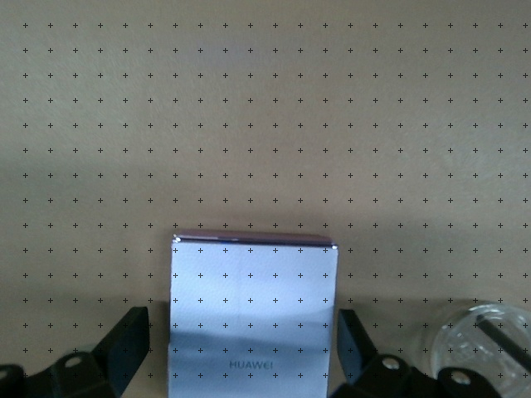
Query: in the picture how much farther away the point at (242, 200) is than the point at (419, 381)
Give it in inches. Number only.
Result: 2.1
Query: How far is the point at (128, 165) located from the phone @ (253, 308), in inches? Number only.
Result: 3.5
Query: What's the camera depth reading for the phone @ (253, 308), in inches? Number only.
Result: 5.8
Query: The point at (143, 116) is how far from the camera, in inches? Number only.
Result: 5.9
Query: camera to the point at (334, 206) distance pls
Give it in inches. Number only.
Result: 6.2
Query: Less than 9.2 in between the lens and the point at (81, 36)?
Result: Yep.
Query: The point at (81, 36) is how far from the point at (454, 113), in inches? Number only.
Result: 7.1
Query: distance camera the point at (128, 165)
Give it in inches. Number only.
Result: 5.9
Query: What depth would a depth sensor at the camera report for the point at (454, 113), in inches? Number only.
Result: 6.2
